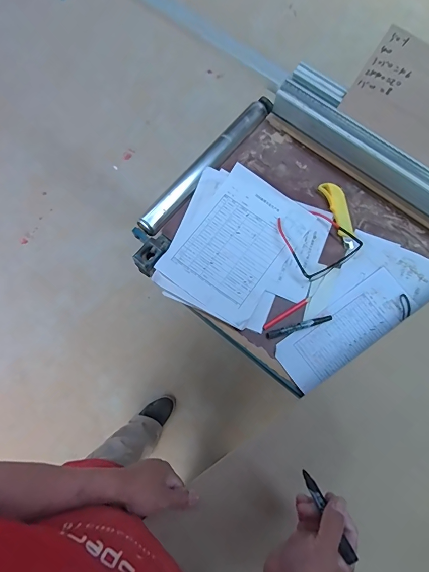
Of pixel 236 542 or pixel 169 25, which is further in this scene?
pixel 169 25

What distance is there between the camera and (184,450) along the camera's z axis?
134.9 cm

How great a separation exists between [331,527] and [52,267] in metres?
1.601

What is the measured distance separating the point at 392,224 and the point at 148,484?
69.6 cm

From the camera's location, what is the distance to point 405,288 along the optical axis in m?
0.732

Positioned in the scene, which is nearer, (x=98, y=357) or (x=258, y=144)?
(x=258, y=144)

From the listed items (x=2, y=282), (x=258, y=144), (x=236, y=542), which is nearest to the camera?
(x=236, y=542)

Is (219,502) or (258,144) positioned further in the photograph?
(258,144)

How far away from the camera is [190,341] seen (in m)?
1.528

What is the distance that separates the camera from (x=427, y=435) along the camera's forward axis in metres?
0.858

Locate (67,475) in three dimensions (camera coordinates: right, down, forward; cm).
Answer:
(-20.3, 26.1, 48.6)

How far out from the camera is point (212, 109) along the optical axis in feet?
6.290

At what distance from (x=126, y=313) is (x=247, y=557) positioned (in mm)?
1160

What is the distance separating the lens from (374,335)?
69.9cm

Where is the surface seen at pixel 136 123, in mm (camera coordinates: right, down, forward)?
(-413, -855, 1889)

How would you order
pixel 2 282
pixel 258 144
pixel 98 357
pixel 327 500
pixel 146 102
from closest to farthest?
pixel 327 500
pixel 258 144
pixel 98 357
pixel 2 282
pixel 146 102

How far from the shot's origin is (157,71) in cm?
202.4

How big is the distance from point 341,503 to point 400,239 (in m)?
0.543

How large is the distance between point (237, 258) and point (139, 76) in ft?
5.773

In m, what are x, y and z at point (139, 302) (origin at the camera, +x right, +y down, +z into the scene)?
(-0.340, 0.074, 1.603)

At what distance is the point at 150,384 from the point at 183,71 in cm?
170.9

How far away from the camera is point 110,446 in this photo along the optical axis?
99.6 centimetres

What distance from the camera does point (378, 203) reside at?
79.0cm
